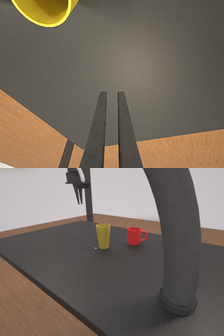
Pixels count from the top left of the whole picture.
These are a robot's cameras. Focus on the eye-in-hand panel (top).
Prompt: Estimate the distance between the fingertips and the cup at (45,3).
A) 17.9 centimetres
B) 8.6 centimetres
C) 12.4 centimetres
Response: A

